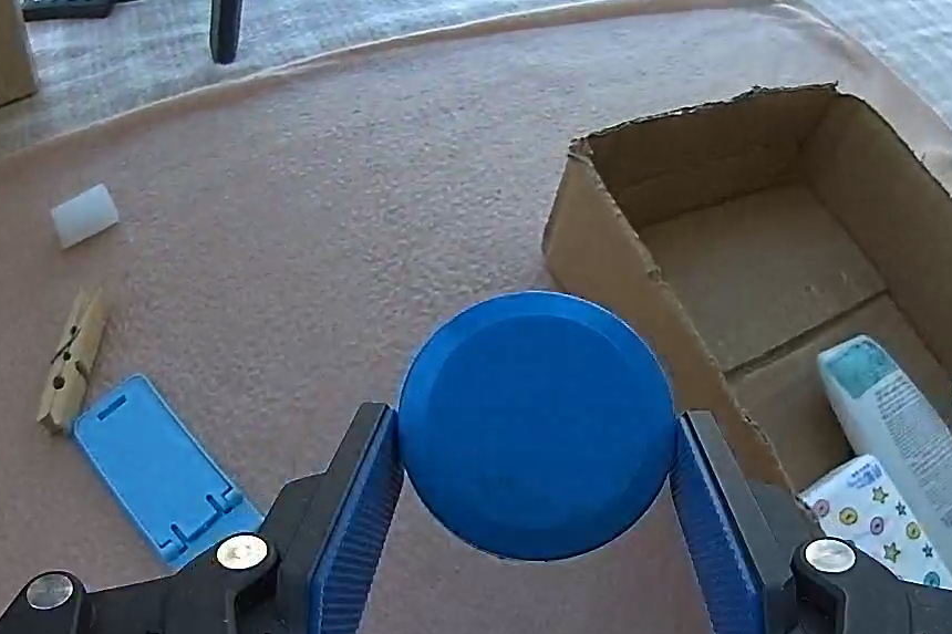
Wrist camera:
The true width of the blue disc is 5 centimeters.
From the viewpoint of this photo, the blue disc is 11 centimeters away.
